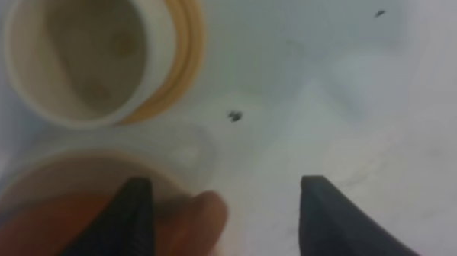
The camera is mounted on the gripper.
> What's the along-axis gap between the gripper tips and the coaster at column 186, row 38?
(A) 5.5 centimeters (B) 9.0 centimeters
B
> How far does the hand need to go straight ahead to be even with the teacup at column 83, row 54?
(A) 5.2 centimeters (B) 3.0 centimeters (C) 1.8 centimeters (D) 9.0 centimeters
D
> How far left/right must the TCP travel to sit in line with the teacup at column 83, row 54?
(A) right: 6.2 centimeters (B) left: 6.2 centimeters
B
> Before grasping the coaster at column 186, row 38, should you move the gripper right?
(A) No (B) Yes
A
